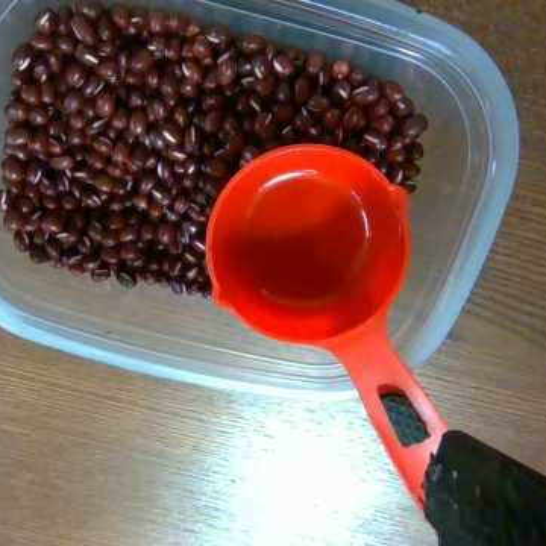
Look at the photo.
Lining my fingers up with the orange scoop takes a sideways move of 3 centimeters to the right.
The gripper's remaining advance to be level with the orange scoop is 8 centimeters.
